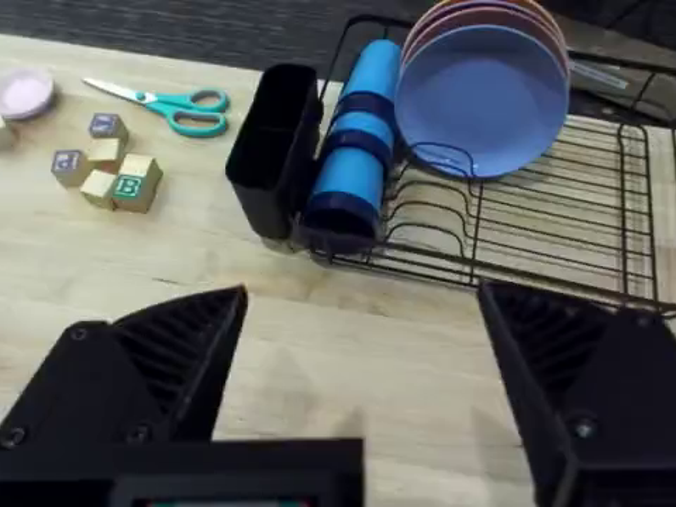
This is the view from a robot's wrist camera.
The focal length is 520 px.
Input: What's the 3D distance the spot at pixel column 76, row 273 to the spot at pixel column 44, row 45? A rough figure will do.
Output: roughly 365 mm
Input: Along the viewing direction, how far away is the spot at pixel column 188, row 154? A rough figure will do.
Output: roughly 629 mm
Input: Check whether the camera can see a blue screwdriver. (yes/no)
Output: no
